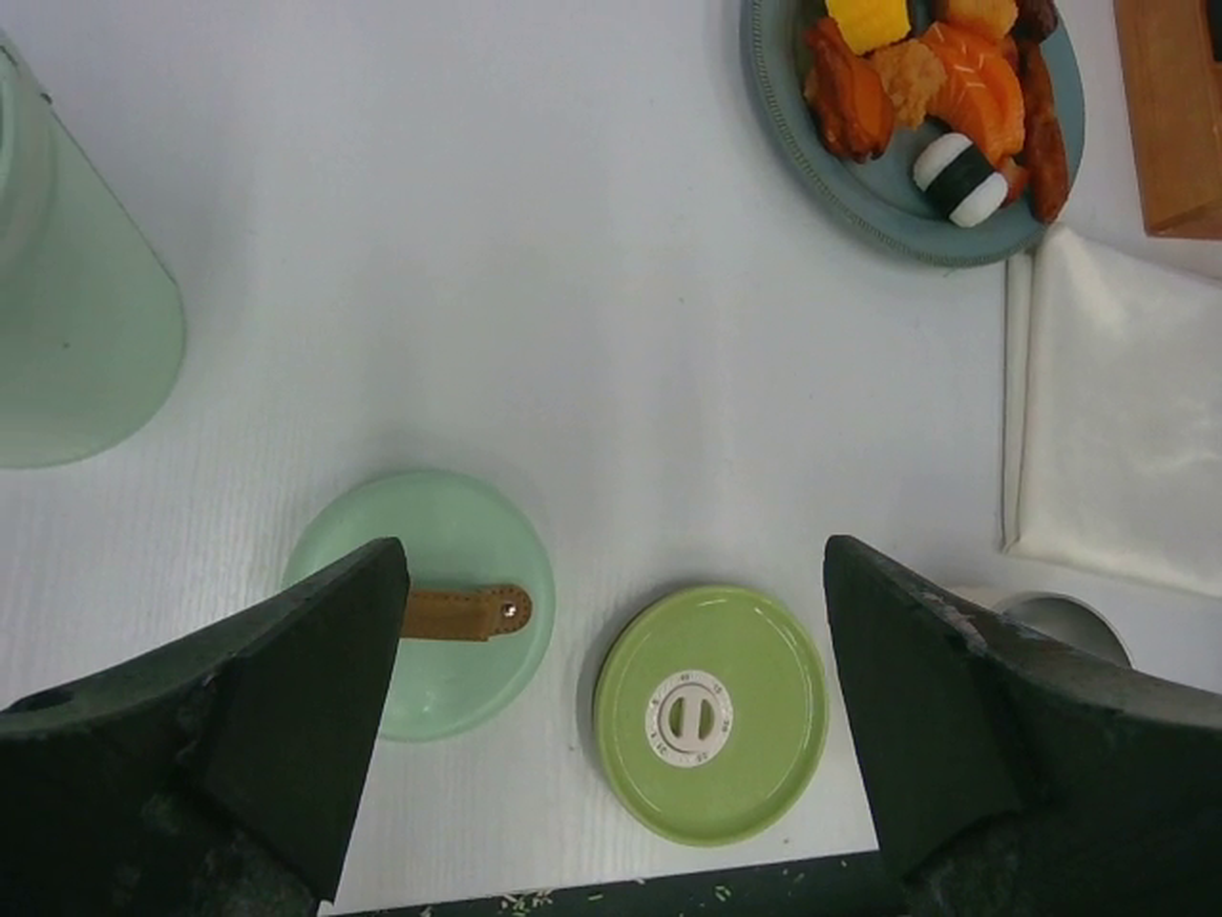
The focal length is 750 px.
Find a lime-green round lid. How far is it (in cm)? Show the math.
Pixel: (711, 698)
Endpoints: (694, 588), (727, 840)
Apparent size = sqrt((727 - 694)**2 + (840 - 588)**2) = 254 px
Physical size ~ 11.3 cm
Depth = focal length * physical size / apparent size = 750 * 11.3 / 254 = 33.4 cm
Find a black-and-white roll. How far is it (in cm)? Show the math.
Pixel: (965, 190)
Endpoints: (930, 147), (989, 214)
Apparent size = sqrt((989 - 930)**2 + (214 - 147)**2) = 89 px
Physical size ~ 4.7 cm
Depth = focal length * physical size / apparent size = 750 * 4.7 / 89 = 39.6 cm
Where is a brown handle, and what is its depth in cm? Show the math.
Pixel: (489, 612)
Endpoints: (465, 592), (467, 640)
Apparent size = sqrt((467 - 465)**2 + (640 - 592)**2) = 48 px
Physical size ~ 1.8 cm
Depth = focal length * physical size / apparent size = 750 * 1.8 / 48 = 28.1 cm
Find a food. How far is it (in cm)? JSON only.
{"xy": [846, 94], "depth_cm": 35.5}
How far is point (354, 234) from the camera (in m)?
0.316
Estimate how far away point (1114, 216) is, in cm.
46.6
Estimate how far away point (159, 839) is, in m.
0.071
